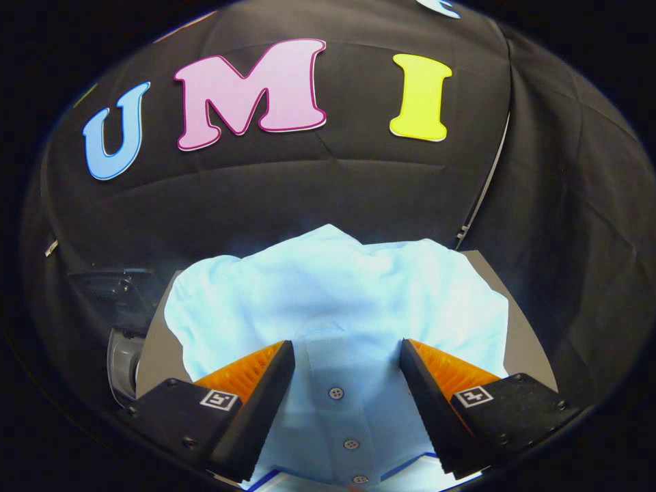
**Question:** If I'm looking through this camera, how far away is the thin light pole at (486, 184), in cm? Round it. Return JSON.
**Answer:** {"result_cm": 56}

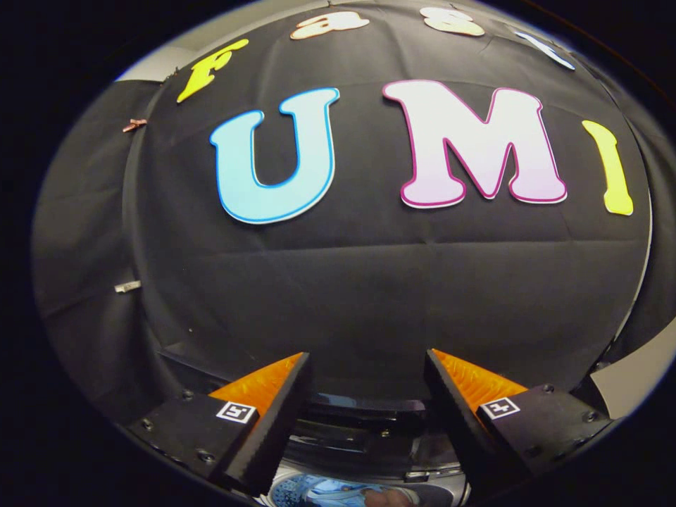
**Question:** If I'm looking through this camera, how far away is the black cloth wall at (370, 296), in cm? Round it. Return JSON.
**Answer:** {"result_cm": 42}

